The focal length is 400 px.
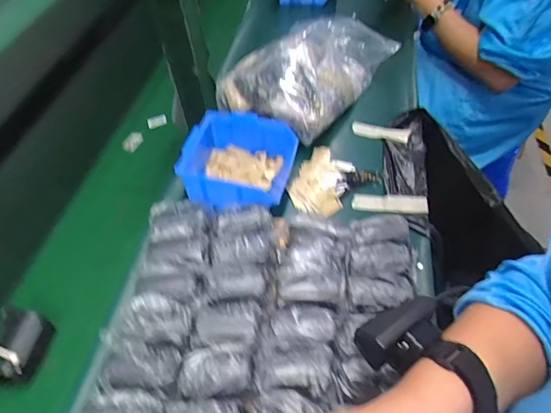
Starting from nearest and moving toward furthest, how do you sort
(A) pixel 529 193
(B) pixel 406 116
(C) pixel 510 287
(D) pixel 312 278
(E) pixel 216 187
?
(C) pixel 510 287, (D) pixel 312 278, (E) pixel 216 187, (B) pixel 406 116, (A) pixel 529 193

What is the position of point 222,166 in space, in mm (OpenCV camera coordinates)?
(-76, -58, 582)

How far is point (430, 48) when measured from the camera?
0.858 metres

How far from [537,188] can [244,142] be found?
1448 millimetres

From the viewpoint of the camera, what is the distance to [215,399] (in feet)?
1.185

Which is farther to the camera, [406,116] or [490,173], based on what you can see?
[490,173]

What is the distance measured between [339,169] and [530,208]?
1343mm

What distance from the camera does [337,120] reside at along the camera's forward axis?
66.4 centimetres

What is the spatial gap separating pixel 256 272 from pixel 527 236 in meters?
0.499

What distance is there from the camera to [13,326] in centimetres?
42.0

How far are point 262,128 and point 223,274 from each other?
0.233m

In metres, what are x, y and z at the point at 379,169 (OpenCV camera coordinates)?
(0.151, -0.054, 0.582)

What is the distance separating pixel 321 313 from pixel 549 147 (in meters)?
1.671

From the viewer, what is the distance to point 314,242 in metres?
0.458

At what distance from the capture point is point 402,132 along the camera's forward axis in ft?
2.062

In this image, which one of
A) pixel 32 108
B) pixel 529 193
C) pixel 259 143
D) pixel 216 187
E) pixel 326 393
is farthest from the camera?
pixel 529 193

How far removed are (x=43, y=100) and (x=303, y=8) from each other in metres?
0.563

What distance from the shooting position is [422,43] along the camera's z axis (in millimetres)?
868

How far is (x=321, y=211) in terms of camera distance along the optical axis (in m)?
0.538

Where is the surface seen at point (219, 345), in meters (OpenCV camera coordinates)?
(-0.055, 0.138, 0.397)

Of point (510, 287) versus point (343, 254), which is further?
point (343, 254)

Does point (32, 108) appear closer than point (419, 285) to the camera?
No

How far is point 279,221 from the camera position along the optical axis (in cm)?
53.0
